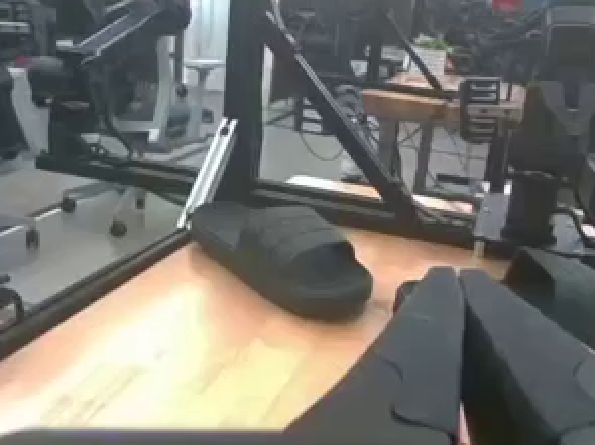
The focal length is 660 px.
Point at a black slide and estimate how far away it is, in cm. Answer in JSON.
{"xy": [281, 248], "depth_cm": 57.7}
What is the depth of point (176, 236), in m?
0.69
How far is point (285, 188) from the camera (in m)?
0.85
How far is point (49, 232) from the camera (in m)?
2.87
